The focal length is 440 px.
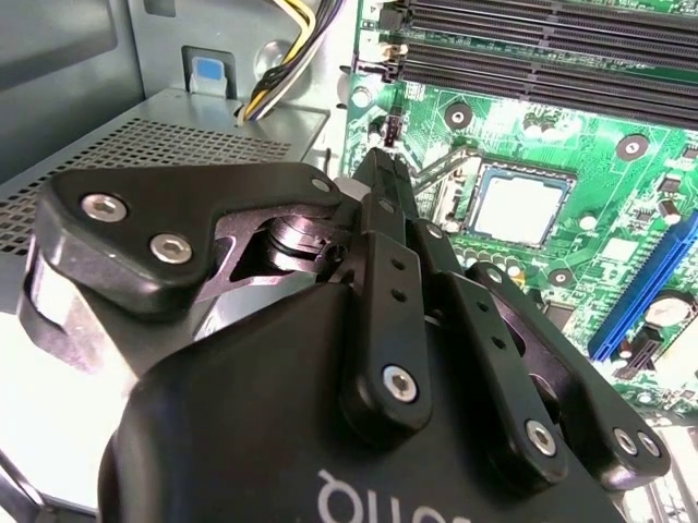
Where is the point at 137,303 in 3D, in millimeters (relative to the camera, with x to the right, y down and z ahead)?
(-36, 8, 75)

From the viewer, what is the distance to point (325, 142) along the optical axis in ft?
0.717

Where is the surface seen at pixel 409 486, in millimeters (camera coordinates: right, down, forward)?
(9, 33, 63)

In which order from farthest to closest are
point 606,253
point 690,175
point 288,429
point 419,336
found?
point 606,253, point 690,175, point 419,336, point 288,429

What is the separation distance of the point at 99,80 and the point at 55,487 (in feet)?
0.558

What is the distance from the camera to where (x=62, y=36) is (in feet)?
0.549

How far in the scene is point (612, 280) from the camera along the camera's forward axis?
0.744 feet

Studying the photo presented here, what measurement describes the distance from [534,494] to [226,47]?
8.22 inches

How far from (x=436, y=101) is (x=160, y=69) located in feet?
0.445

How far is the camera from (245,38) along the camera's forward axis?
0.197 m

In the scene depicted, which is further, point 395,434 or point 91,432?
point 91,432

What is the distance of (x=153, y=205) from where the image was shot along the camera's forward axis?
0.084 metres

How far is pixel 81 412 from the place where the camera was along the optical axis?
0.388 feet

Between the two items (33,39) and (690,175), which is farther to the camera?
(690,175)

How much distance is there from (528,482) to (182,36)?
220mm

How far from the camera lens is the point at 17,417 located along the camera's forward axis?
0.418 feet

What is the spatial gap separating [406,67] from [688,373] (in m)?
0.235

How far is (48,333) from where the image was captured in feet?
0.277

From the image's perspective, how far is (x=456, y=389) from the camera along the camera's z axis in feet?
0.279

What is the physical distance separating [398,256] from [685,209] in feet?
0.557

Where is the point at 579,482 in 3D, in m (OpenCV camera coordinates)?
(0.042, 0.041, 0.078)

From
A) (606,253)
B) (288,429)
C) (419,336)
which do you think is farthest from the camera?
(606,253)

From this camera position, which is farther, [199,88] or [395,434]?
[199,88]
